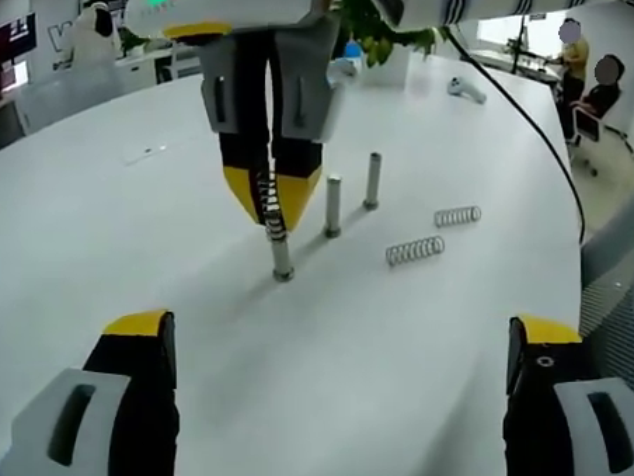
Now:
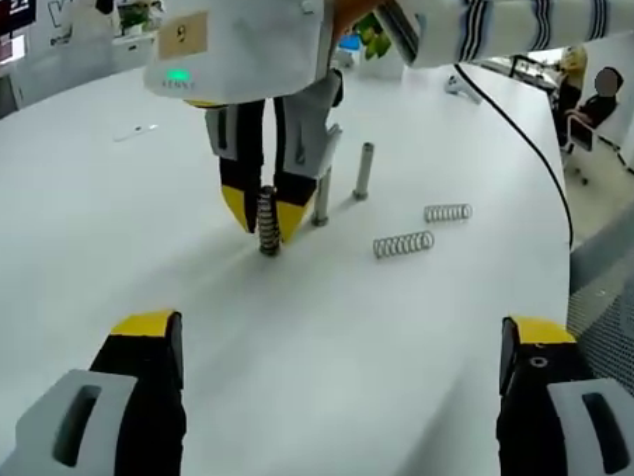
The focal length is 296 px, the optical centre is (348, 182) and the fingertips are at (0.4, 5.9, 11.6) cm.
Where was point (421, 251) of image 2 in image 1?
[432, 257]
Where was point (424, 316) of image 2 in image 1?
[436, 321]
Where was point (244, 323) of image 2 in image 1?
[256, 338]
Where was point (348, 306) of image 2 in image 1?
[362, 315]
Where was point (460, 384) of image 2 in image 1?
[470, 391]
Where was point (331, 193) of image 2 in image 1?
[342, 202]
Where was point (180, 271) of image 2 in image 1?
[190, 288]
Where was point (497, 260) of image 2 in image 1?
[507, 260]
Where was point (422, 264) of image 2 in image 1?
[433, 270]
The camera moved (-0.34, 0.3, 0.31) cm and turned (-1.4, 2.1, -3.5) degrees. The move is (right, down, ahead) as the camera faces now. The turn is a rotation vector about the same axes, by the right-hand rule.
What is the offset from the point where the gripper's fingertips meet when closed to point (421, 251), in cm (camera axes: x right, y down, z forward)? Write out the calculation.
In image 1: (432, 257)
Lens distortion: small
Corrected for the turn = (432, 257) rotated by (1.4, -2.1, 3.5) degrees = (416, 253)
Shift in x = 416 − 421 = -5 px, too small to triangulate
Depth ≈ 24.8 cm
Right of the camera ≈ 6.3 cm
Down from the camera ≈ 6.1 cm
Offset = (right, down, depth) − fingertips = (6.3, 6.1, 24.8) − (0.4, 5.9, 11.6) = (5.9, 0.2, 13.2) cm
If I closed now, would that point be between the fingertips? no
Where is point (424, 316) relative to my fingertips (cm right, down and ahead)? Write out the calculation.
In image 1: (436, 321)
Lens distortion: too large to triangulate
Depth ≈ 19.0 cm
Right of the camera ≈ 5.3 cm
Down from the camera ≈ 9.5 cm
Offset = (right, down, depth) − fingertips = (5.3, 9.5, 19.0) − (0.4, 5.9, 11.6) = (4.9, 3.6, 7.4) cm
If I closed now, would that point be between the fingertips? no
